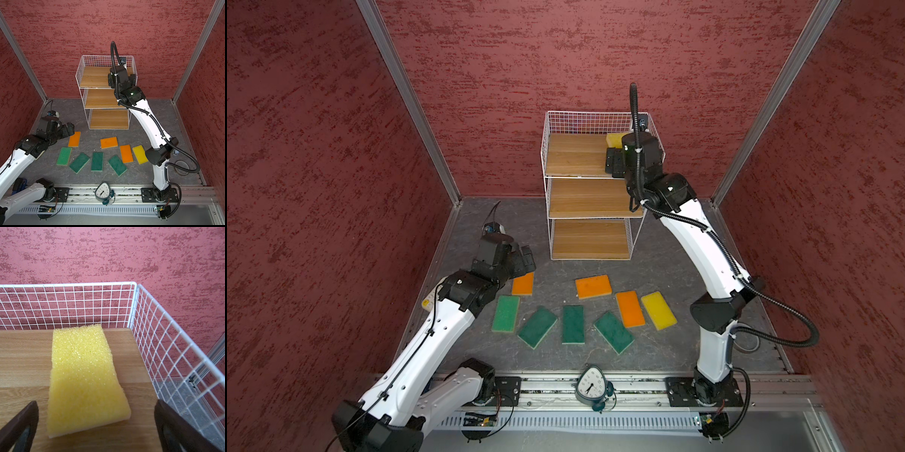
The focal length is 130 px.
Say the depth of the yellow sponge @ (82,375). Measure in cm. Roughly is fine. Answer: 12 cm.
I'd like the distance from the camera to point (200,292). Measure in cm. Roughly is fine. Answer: 39 cm.
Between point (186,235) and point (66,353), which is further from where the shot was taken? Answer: Point (186,235).
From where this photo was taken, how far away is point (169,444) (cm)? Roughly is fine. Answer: 9 cm.
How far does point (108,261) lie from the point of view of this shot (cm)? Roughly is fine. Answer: 29 cm.
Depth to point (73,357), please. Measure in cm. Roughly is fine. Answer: 13 cm.
